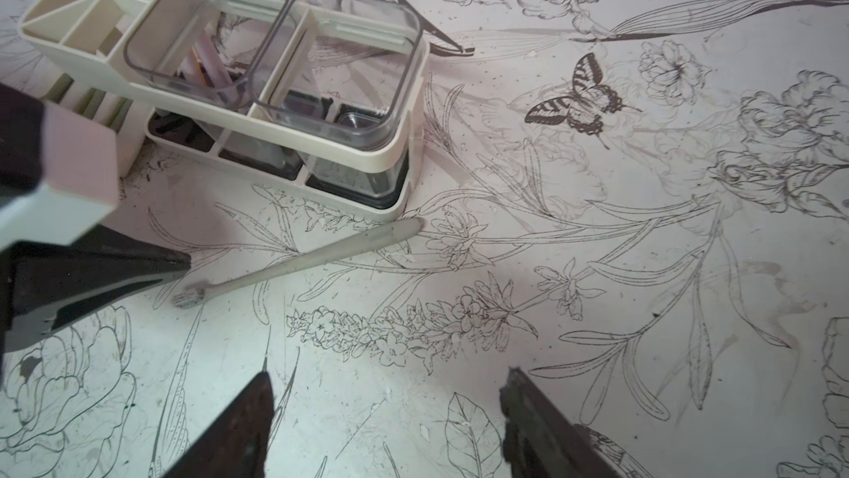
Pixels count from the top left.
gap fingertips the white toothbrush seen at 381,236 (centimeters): 15.2
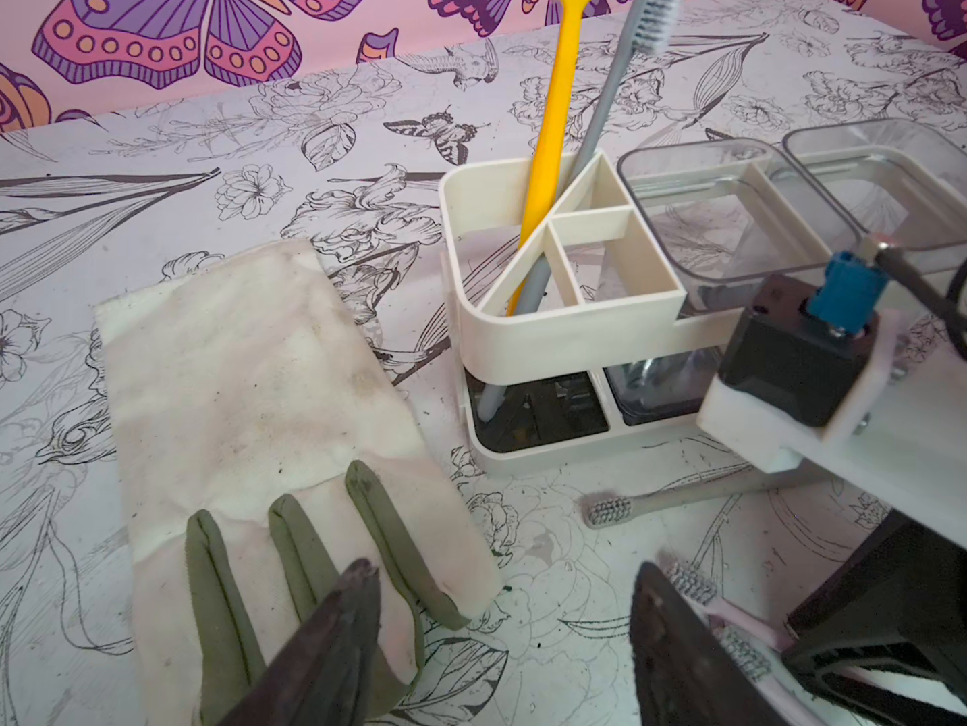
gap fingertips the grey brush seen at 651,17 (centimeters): 18.1
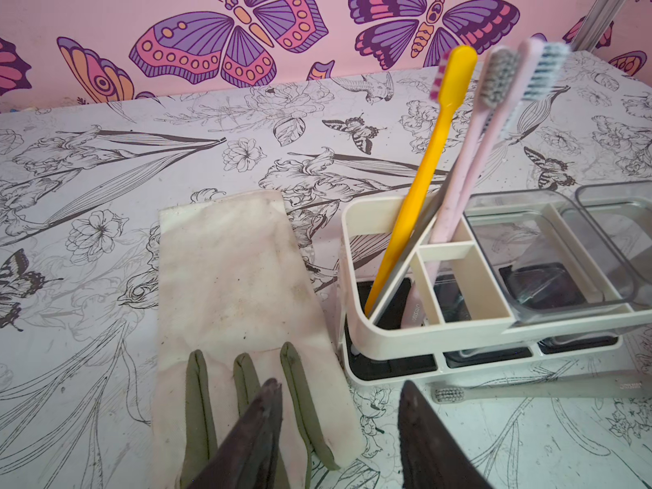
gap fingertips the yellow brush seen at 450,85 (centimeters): 12.6
